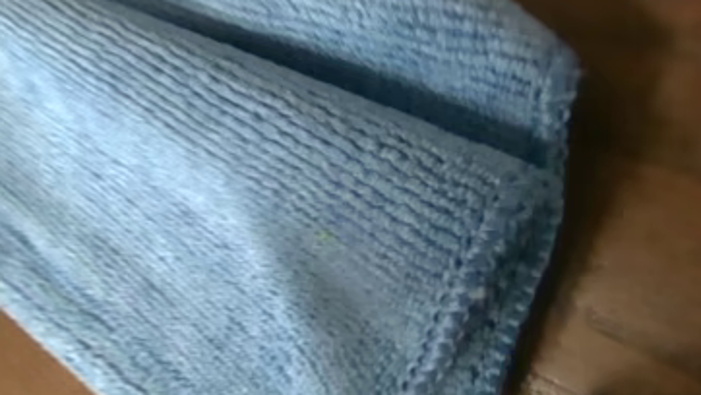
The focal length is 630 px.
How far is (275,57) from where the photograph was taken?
0.414 feet

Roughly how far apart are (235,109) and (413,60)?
3.2cm

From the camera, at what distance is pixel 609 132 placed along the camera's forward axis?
0.097 metres

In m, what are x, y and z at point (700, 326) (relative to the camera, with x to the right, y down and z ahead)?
(0.046, 0.018, 0.091)

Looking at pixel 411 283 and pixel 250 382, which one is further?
pixel 250 382

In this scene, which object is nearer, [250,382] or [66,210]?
[250,382]

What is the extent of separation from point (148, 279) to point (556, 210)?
0.092 m

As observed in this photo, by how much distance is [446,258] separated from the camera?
9.4 centimetres

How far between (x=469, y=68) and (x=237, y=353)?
7.1 cm

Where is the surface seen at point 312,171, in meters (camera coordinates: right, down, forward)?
(-0.007, -0.004, 0.105)

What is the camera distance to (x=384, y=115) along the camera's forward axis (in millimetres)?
103

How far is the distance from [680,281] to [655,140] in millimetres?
19

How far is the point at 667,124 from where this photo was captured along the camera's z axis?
9.3cm

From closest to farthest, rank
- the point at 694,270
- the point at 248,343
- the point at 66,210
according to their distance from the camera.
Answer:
1. the point at 694,270
2. the point at 248,343
3. the point at 66,210

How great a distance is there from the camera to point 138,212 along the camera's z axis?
0.454 feet

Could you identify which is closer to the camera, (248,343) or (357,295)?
(357,295)

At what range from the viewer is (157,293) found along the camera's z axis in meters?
0.141

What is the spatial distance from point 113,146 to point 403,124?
7.1 cm

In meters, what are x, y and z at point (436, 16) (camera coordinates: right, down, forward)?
(0.013, -0.028, 0.103)

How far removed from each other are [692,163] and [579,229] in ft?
0.053

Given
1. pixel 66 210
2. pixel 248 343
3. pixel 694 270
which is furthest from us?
pixel 66 210

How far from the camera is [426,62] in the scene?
0.349 ft

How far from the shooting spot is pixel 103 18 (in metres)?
0.134
